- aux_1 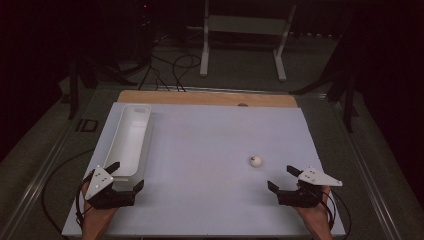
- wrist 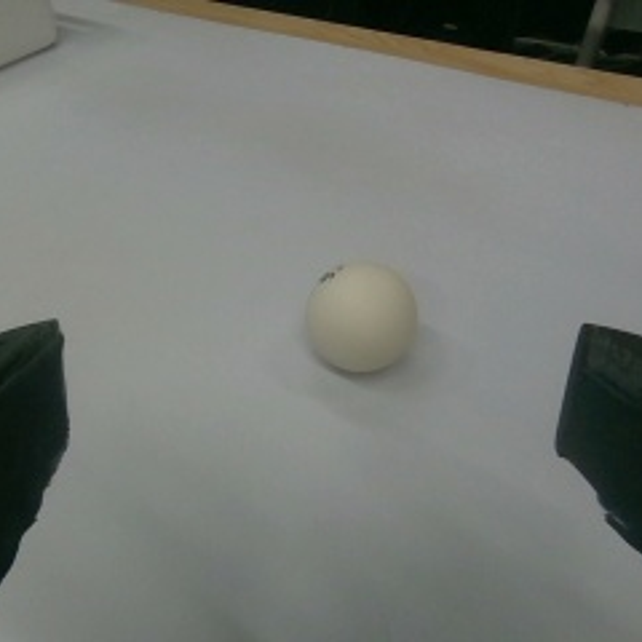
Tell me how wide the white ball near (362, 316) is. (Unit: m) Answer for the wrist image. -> 0.038 metres
